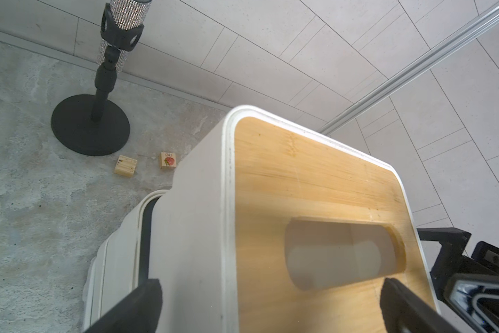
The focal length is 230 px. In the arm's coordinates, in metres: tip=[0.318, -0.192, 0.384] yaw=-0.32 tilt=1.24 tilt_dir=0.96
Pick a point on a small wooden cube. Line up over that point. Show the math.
Small wooden cube: at (126, 164)
Where the gripper would land: (96, 330)
Gap right in the image ≈ -0.048 m, after correcting for the viewing angle (in raw pixels, the point is right of the landing spot)
Gap up in the image ≈ 0.227 m
Image right, in the arm's axes = (cos(yaw), sin(yaw)) = (cos(-0.32), sin(-0.32)) = (0.949, -0.315)
Image up, in the arm's axes = (-sin(yaw), cos(yaw)) = (0.315, 0.949)
Move = gap right · image right + gap up · image up = -0.048 · (0.949, -0.315) + 0.227 · (0.315, 0.949) = (0.026, 0.231) m
Goal = tip + move = (0.318, -0.192) + (0.026, 0.231) = (0.344, 0.039) m
Length of the move = √(0.026² + 0.231²) = 0.232 m
Lined up already (within 0.02 m)? 0.232 ≥ 0.02, so no
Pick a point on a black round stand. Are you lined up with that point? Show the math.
Black round stand: at (91, 137)
Where the gripper would land: (96, 330)
Gap right in the image ≈ -0.111 m
Gap up in the image ≈ 0.249 m
Image right, in the arm's axes = (cos(yaw), sin(yaw)) = (cos(-0.32), sin(-0.32)) = (0.949, -0.315)
Image up, in the arm's axes = (-sin(yaw), cos(yaw)) = (0.315, 0.949)
Move = gap right · image right + gap up · image up = -0.111 · (0.949, -0.315) + 0.249 · (0.315, 0.949) = (-0.027, 0.271) m
Goal = tip + move = (0.318, -0.192) + (-0.027, 0.271) = (0.291, 0.079) m
Length of the move = √((-0.027)² + 0.271²) = 0.272 m
Lined up (within 0.02 m)? 0.272 ≥ 0.02, so no
